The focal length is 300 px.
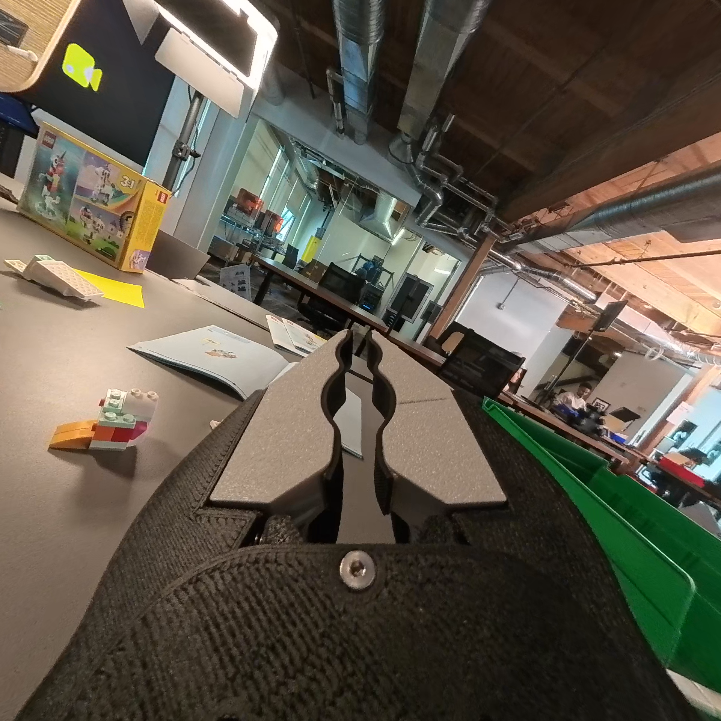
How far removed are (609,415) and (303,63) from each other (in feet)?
21.709

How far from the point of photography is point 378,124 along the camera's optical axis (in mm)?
4570

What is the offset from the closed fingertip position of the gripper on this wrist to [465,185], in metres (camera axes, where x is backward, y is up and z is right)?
(-4.671, 2.780, 1.674)

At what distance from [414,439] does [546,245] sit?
510.9cm

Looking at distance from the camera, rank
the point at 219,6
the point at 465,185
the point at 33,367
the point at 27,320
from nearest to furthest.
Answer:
1. the point at 33,367
2. the point at 27,320
3. the point at 219,6
4. the point at 465,185

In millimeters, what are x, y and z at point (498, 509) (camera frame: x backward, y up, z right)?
(-63, -31, 29)

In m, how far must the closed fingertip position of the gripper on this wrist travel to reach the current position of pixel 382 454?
0.086

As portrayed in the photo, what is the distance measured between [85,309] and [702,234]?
3.920 metres

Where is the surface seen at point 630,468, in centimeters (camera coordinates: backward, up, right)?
(-476.7, -170.7, 425.2)

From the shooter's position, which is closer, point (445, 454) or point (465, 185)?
point (445, 454)

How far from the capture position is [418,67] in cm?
272.7

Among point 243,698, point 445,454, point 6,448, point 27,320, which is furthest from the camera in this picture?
point 27,320

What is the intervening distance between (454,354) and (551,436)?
67.94 inches

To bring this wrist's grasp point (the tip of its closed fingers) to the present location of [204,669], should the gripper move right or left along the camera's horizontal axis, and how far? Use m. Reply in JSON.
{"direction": "left", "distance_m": 0.021}

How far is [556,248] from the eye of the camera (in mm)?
4116

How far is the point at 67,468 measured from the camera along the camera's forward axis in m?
0.156

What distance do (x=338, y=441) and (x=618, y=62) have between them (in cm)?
390.7

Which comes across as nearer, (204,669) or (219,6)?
(204,669)

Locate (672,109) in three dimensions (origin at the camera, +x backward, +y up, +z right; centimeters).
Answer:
(-220.4, 182.6, 227.5)

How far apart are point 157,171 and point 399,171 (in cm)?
344.8

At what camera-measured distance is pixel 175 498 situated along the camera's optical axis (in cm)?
6.5

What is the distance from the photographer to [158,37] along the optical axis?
2.085 ft

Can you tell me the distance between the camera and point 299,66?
14.057ft

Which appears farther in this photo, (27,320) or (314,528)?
(27,320)

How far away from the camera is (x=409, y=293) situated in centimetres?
224.0

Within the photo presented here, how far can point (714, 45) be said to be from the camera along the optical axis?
2.045m

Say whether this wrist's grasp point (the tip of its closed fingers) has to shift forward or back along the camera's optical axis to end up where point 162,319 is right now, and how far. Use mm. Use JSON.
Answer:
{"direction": "forward", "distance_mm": 228}
